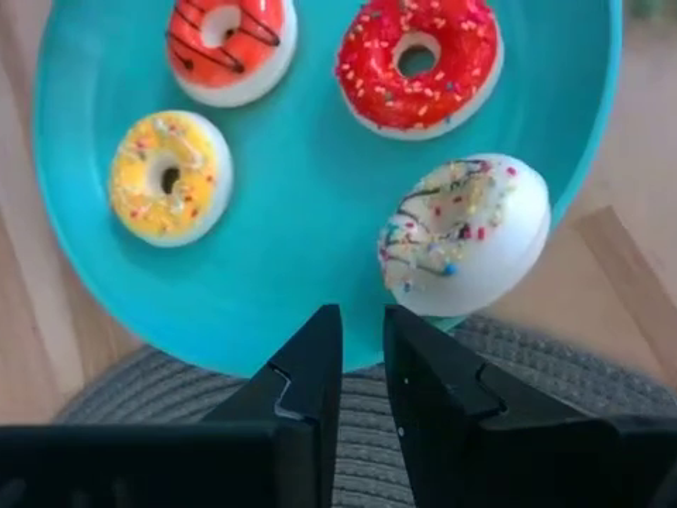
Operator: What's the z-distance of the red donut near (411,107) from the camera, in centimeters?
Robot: approx. 13.7 cm
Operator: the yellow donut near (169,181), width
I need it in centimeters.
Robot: approx. 4.5 cm
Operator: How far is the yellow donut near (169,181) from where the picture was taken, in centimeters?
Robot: approx. 16.9 cm
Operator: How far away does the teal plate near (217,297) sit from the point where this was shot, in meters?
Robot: approx. 0.167 m
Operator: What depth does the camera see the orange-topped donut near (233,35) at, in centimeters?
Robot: approx. 15.9 cm
